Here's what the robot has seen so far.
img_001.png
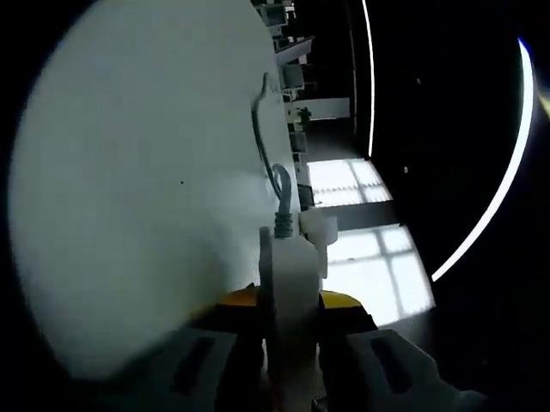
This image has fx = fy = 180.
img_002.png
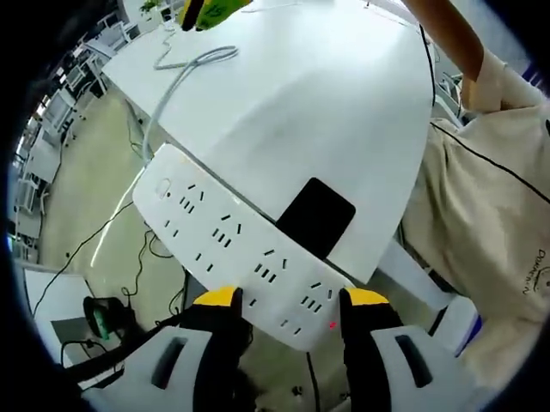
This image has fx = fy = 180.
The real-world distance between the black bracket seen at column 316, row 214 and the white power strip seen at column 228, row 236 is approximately 0.07 metres.
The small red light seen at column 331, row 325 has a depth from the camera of 0.12 metres.
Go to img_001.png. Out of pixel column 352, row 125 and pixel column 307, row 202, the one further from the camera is pixel column 352, row 125.
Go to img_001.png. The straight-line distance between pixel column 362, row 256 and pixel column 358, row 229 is 0.52 metres.
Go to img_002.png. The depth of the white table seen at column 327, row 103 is 0.19 metres.
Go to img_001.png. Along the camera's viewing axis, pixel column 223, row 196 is 0.10 metres out.
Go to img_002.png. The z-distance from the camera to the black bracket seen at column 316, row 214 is 0.15 metres.
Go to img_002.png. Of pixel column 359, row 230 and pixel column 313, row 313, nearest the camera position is pixel column 313, row 313.
